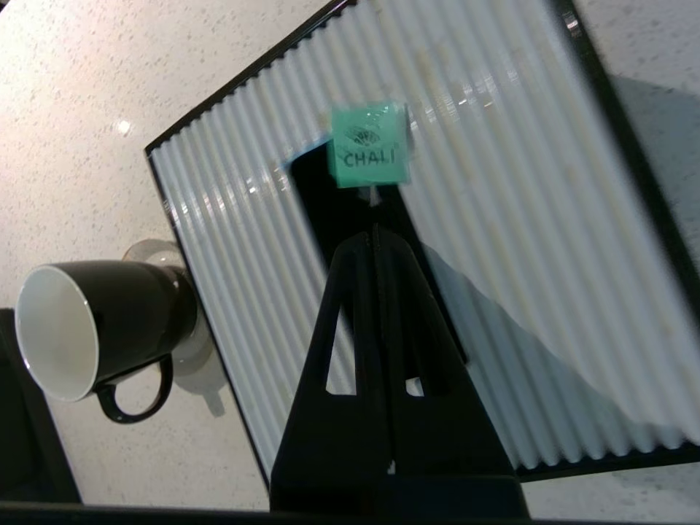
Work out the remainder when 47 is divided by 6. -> The remainder is 5.
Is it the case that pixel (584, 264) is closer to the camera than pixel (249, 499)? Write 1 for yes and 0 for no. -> 1
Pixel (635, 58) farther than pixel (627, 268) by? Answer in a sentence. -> That's about 13 cm.
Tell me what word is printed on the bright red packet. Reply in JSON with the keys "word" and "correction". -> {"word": "CHALI", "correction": "The packet is green, not red."}
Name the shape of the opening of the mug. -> Round
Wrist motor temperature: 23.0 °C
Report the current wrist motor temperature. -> The wrist motor temperature is 23.0 °C.
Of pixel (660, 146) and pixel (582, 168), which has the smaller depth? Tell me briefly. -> Looks like pixel (582, 168).
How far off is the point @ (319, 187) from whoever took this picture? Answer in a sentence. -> The point @ (319, 187) sits about 13 cm away.
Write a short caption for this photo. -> Gripper above a ridged tray
